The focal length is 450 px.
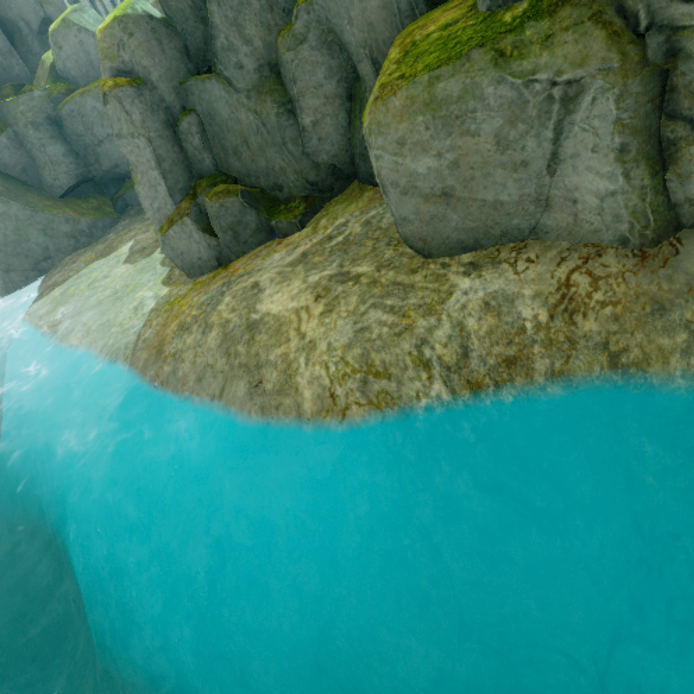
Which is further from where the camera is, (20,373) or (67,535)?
(20,373)

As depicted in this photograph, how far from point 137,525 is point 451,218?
826 cm

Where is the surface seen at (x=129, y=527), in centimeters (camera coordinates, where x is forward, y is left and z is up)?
(897, 445, -368)

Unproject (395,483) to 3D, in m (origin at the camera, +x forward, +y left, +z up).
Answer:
(6.56, -0.71, -2.02)

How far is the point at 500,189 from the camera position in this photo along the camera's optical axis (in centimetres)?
610

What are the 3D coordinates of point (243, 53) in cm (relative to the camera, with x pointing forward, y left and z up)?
(966, 222, 626)

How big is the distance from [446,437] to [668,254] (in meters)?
3.56

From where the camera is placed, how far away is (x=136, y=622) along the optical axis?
335 inches

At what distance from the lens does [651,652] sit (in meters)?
5.31

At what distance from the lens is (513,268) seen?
639cm

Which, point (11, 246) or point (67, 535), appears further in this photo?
point (11, 246)

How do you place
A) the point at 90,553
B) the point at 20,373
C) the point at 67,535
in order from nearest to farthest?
the point at 90,553 → the point at 67,535 → the point at 20,373

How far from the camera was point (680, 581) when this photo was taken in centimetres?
530

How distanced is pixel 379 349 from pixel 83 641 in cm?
1273

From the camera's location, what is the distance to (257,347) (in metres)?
7.99

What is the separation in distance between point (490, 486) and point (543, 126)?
15.4 feet

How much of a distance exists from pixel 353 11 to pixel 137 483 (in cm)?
976

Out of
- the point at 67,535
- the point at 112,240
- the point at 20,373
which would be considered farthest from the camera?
the point at 112,240

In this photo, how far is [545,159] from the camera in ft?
19.0

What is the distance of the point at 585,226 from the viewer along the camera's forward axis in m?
5.97

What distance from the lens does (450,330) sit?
639 centimetres

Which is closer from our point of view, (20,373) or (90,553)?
(90,553)

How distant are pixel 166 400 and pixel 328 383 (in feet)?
14.2
